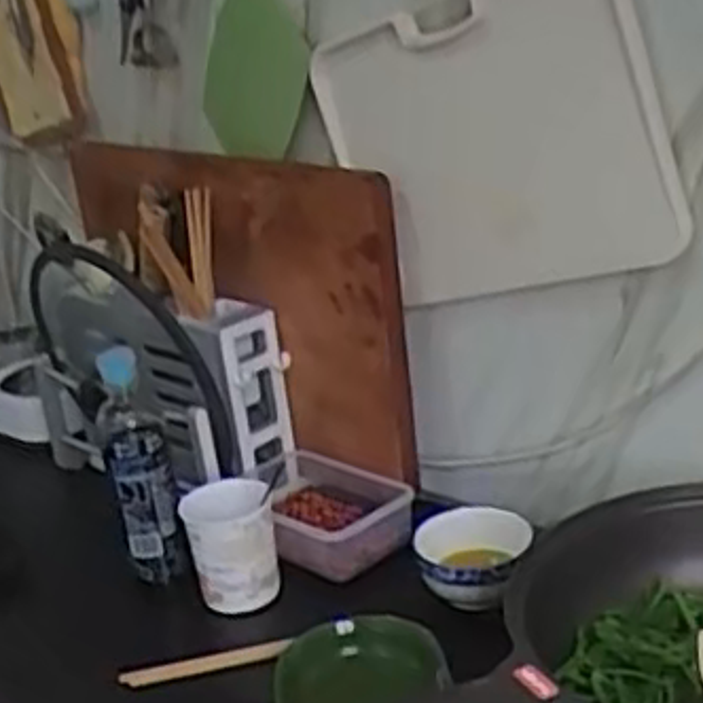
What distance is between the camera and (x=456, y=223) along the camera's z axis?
107.7 centimetres

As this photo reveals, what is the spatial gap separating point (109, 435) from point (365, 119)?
364mm

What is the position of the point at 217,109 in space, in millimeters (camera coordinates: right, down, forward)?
(-131, -237, 1192)

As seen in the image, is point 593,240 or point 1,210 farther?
point 1,210

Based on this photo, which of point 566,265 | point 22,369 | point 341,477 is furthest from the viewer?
point 22,369

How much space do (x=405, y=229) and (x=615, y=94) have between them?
24.4 centimetres

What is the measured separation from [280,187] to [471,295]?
20.0 centimetres

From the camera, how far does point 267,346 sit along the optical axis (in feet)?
3.87

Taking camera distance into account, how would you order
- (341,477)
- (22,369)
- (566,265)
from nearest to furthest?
(566,265) → (341,477) → (22,369)

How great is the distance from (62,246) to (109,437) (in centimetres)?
22.4

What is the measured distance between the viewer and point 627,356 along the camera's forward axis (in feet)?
3.37

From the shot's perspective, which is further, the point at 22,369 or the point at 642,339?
the point at 22,369

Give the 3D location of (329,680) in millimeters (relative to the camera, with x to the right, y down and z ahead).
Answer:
(-18, 263, 937)

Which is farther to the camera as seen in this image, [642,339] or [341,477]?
[341,477]

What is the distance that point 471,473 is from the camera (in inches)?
45.44

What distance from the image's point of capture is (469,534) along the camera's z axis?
1066 mm

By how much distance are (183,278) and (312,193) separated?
0.16 meters

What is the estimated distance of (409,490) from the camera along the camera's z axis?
1131 millimetres

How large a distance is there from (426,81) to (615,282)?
0.23 m

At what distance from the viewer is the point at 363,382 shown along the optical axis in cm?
114.2

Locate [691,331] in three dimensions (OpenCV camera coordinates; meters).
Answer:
(0.278, -0.017, 0.959)

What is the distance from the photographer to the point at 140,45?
48.41 inches

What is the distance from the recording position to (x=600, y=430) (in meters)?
1.03
